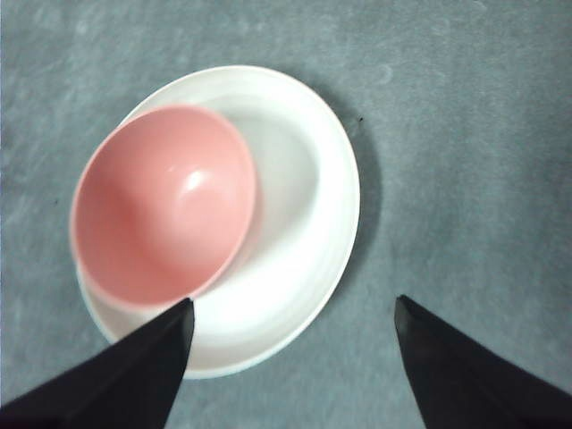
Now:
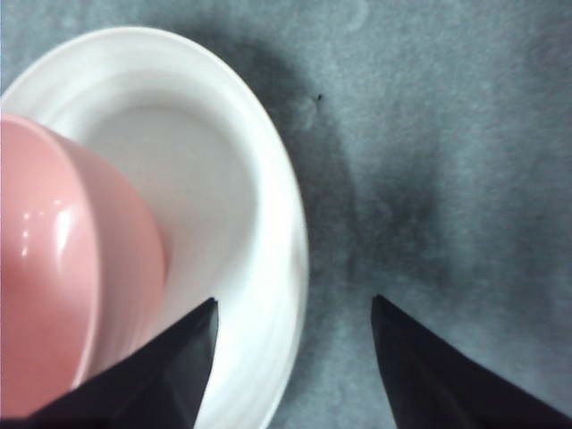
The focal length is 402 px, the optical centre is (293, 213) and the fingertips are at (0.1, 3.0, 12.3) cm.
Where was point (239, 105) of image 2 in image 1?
[314, 116]
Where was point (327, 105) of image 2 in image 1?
[365, 123]
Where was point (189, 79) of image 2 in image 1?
[278, 102]
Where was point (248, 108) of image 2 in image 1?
[320, 117]
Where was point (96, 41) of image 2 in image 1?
[220, 72]
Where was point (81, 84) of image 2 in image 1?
[200, 98]
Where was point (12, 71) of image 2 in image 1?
[131, 86]
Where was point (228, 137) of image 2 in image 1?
[300, 138]
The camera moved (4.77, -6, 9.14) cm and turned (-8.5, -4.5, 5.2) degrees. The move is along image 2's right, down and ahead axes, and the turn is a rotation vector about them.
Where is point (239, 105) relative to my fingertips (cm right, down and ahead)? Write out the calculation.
In image 1: (314, 116)
Lens distortion: small
With the camera's turn undone = (314, 116) rotated by (8.5, 4.5, -5.2) degrees = (335, 46)
Disparity in x = 335 - 239 = 96 px
Pixels from centre = 335 - 293 = 42 px
Depth = (focal length × move right - pixels from centre × move ahead) / disparity = (402 × 4.77 - 42 × 9.14) / 96 = (1917.54 - 383.88) / 96 = 1533.66 / 96 = 16.0 cm
Right of the camera = (x - centre x) × depth / focal length = (239 - 293) × 16.0 / 402 = -2.1 cm
Down from the camera = (y - centre y) × depth / focal length = (105 - 213) × 16.0 / 402 = -4.3 cm
Offset = (right, down, depth) - fingertips = (-2.1, -4.3, 16.0) - (0.1, 3.0, 12.3) = (-2.2, -7.3, 3.7) cm
Would the fingertips close on that exact spot? no
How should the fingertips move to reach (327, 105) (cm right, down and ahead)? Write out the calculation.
In image 1: (365, 123)
Lens distortion: small
With the camera's turn undone = (365, 123) rotated by (8.5, 4.5, -5.2) degrees = (391, 47)
Disparity in x = 391 - 327 = 64 px
Pixels from centre = 391 - 293 = 98 px
Depth = (focal length × move right - pixels from centre × move ahead) / disparity = (402 × 4.77 - 98 × 9.14) / 64 = (1917.54 - 895.72) / 64 = 1021.82 / 64 = 16.0 cm
Right of the camera = (x - centre x) × depth / focal length = (327 - 293) × 16.0 / 402 = 1.4 cm
Down from the camera = (y - centre y) × depth / focal length = (105 - 213) × 16.0 / 402 = -4.3 cm
Offset = (right, down, depth) - fingertips = (1.4, -4.3, 16.0) - (0.1, 3.0, 12.3) = (1.3, -7.3, 3.7) cm
Would the fingertips close on that exact spot? no
